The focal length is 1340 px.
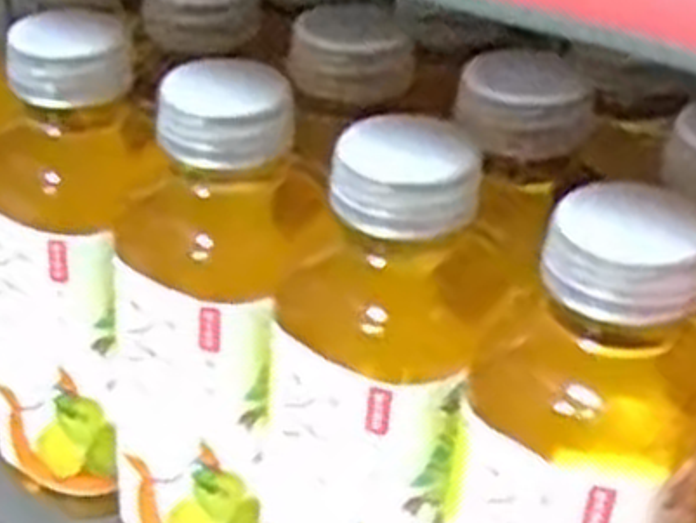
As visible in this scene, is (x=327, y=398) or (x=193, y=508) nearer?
(x=327, y=398)

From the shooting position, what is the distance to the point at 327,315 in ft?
1.339

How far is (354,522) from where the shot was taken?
0.406 meters

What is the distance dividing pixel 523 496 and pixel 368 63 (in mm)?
157

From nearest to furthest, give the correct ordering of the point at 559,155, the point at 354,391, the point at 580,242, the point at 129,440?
the point at 580,242
the point at 354,391
the point at 559,155
the point at 129,440

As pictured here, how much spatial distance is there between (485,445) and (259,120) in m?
0.115

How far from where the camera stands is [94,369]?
462 millimetres

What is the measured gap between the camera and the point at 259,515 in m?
0.441

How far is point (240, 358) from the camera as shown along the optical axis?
0.414 meters

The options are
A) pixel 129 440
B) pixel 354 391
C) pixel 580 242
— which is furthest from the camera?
pixel 129 440

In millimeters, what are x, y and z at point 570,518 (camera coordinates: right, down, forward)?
(57, 67, 354)

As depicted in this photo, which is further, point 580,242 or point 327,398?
point 327,398

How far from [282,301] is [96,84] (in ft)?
0.325

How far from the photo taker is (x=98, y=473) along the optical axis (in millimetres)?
482

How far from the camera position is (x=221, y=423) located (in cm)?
43.2

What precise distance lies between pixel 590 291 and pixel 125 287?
15.0 centimetres

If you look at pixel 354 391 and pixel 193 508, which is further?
pixel 193 508

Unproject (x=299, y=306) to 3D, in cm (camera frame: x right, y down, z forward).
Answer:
(-1.5, 1.4, 40.6)

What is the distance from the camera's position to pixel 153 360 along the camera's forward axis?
43.0cm

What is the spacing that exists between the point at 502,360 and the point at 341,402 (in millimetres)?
47

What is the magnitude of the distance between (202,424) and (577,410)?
0.125 meters

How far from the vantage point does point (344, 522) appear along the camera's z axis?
407 mm

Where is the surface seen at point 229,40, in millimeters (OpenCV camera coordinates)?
(-42, -77, 476)
